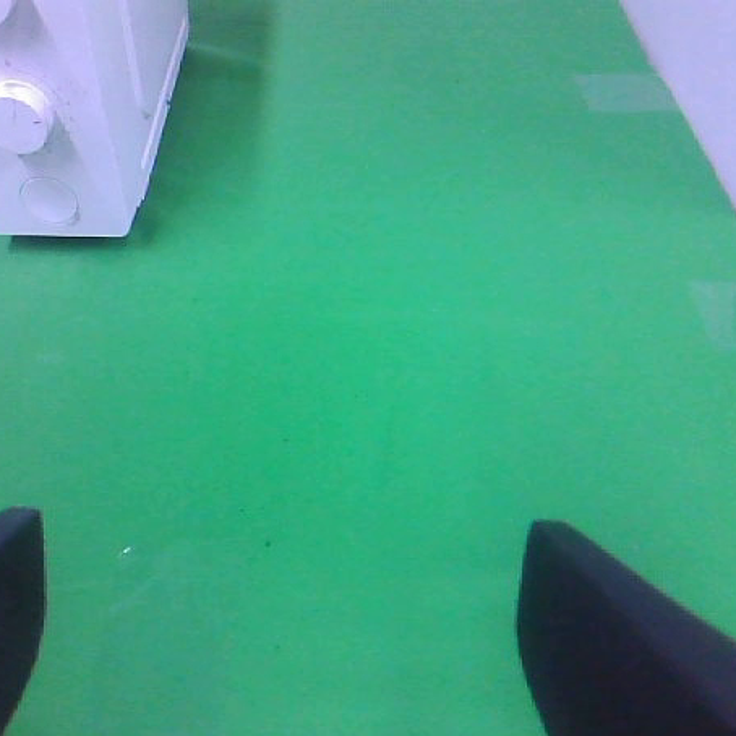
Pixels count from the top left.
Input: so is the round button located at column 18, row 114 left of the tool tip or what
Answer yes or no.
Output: Yes
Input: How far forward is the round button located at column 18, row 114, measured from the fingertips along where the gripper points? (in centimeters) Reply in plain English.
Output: Estimated 35.6 centimeters.
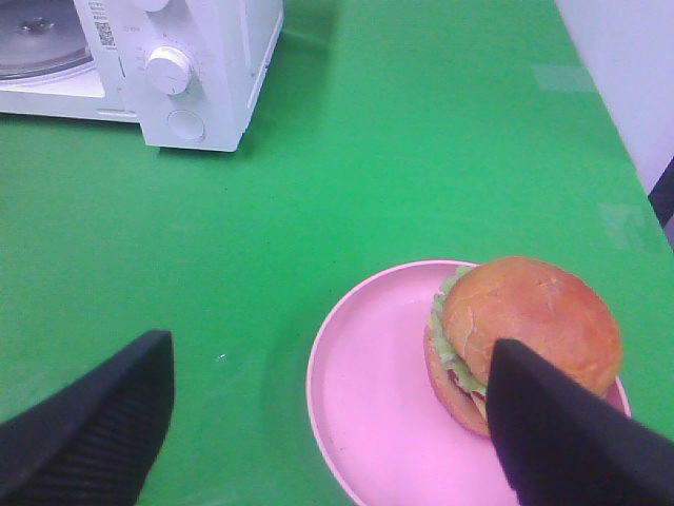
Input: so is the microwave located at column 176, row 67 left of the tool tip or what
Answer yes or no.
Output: Yes
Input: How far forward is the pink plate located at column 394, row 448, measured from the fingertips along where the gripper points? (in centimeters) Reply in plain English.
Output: Estimated 17.5 centimeters.
